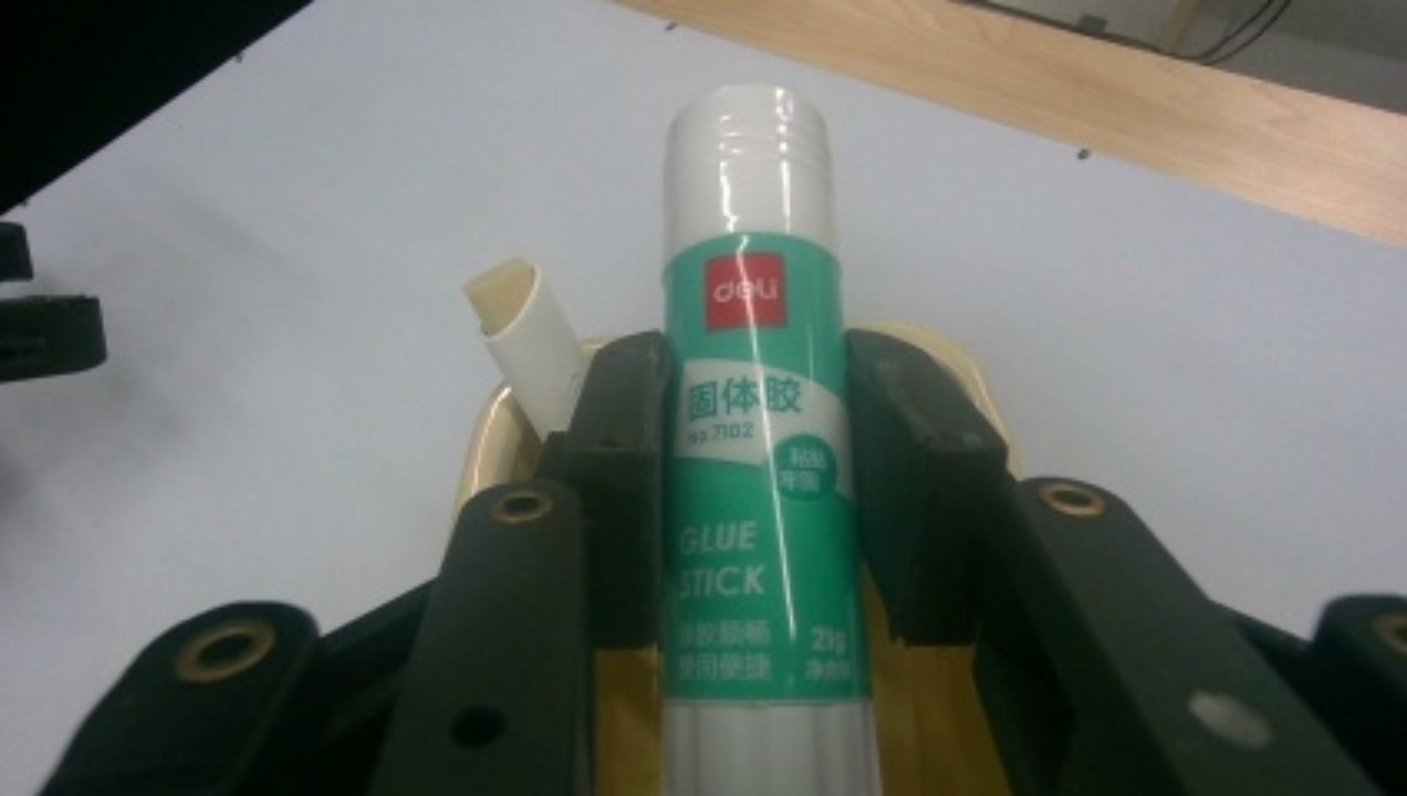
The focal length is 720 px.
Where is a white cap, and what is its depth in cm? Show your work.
Pixel: (748, 150)
Edges: (668, 174), (831, 174)
Span in pixels = 831 - 668 = 163 px
True span ~ 2.7 cm
Distance from the camera = focal length * true span / span in pixels = 720 * 2.7 / 163 = 11.9 cm
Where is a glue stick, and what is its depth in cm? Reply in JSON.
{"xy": [768, 718], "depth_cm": 8.1}
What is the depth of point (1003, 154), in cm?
28.5
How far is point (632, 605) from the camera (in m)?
0.08
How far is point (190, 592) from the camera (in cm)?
22.6
